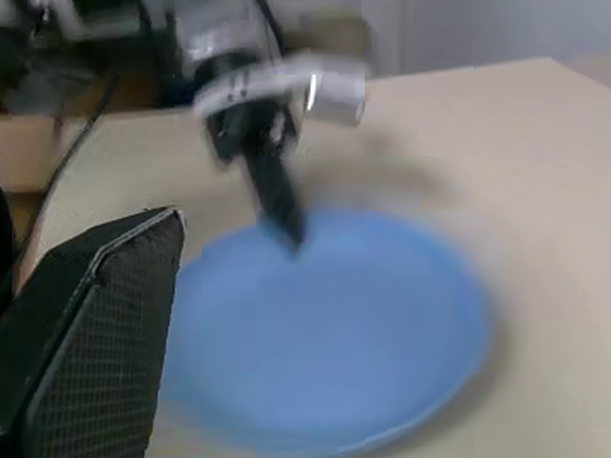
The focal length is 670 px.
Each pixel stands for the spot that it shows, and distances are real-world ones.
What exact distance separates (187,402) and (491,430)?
14.8 cm

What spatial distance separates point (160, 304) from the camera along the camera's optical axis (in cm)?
9.4

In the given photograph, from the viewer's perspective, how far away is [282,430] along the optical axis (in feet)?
1.041

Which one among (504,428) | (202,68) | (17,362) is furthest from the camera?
(202,68)

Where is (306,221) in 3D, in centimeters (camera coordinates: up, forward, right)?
(0.6, 44.2, 0.1)

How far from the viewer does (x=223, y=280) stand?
16.52 inches

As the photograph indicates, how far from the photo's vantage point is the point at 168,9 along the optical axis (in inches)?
16.55

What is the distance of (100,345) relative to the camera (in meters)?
0.072

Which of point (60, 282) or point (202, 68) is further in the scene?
point (202, 68)

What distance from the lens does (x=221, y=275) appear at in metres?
0.422

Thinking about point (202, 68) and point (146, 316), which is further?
point (202, 68)

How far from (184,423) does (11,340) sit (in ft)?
0.931

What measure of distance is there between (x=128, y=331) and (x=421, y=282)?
32.8cm

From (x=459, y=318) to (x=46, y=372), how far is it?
318 mm

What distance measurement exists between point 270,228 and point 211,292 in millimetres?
55

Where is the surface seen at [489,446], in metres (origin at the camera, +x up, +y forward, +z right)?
(-0.099, 0.304, 0.084)

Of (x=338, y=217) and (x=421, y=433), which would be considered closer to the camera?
(x=421, y=433)

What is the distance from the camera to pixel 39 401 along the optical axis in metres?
0.061

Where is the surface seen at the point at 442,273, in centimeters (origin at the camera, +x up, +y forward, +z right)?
(-2.6, 39.1, 8.0)

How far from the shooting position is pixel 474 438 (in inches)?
12.18

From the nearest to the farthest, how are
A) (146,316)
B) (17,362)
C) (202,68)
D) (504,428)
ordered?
(17,362) < (146,316) < (504,428) < (202,68)

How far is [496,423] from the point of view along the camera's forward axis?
1.035 feet
